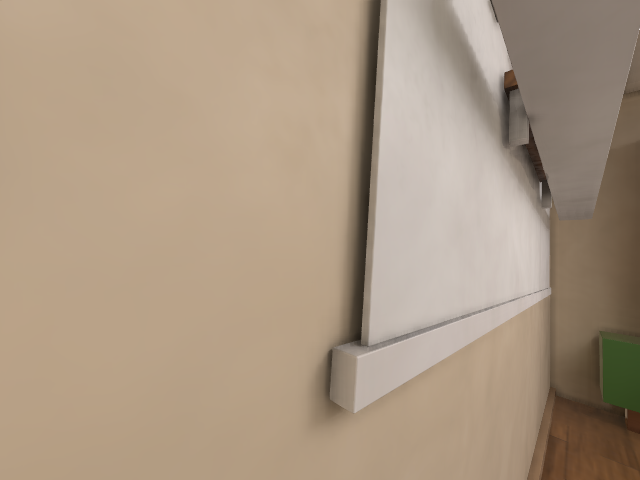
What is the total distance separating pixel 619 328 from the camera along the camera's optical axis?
6.669 ft

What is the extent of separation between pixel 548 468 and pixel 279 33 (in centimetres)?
222.9

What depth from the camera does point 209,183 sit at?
0.563 feet

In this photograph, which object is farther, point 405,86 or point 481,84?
point 481,84

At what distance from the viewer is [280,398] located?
212mm

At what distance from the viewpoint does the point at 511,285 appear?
2.693 feet

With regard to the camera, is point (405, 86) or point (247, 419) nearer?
point (247, 419)

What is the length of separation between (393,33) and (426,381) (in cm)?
49.2

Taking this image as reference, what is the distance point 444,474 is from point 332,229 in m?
0.54

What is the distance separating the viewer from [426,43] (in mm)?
361

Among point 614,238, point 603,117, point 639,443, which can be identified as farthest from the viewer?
point 614,238

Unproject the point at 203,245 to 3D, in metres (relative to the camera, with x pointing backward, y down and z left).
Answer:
(-0.169, 0.004, 0.077)

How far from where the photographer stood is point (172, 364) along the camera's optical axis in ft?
0.51

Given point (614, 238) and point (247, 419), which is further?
point (614, 238)

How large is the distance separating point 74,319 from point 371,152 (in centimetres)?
29.5

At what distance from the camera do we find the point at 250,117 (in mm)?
193

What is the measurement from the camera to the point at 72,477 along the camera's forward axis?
0.12 meters

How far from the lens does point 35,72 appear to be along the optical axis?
11.7cm

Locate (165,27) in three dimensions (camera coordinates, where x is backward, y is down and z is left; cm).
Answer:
(-15.4, -12.7, 9.3)

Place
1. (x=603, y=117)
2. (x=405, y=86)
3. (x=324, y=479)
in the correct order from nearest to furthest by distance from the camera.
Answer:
(x=324, y=479), (x=405, y=86), (x=603, y=117)

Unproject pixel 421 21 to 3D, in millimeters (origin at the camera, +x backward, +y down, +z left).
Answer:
(-350, -298, -139)

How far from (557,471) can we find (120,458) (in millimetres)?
2160

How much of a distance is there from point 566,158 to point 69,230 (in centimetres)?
131.6
